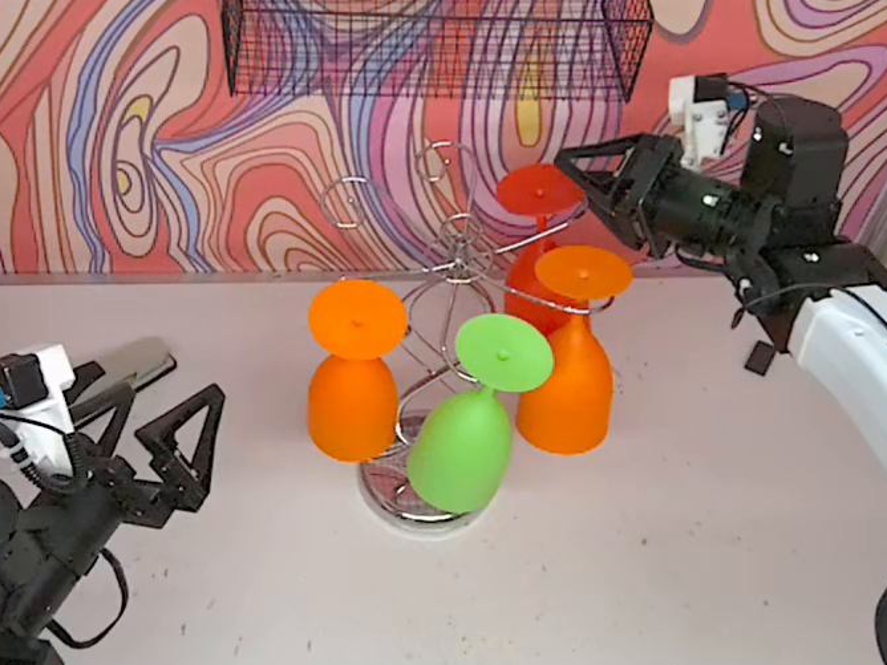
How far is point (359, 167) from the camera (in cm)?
116.7
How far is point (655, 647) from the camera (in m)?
0.928
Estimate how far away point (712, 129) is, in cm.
79.9
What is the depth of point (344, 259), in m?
1.270
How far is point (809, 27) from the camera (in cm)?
104.5
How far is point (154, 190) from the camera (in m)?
1.180
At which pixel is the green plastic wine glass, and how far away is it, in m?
(457, 462), 0.794 m
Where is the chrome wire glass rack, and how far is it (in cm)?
(432, 191), 119.9 cm
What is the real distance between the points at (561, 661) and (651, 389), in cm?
36.9
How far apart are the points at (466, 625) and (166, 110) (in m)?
0.650
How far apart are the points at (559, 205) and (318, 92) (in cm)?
38.5
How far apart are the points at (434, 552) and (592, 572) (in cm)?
15.8
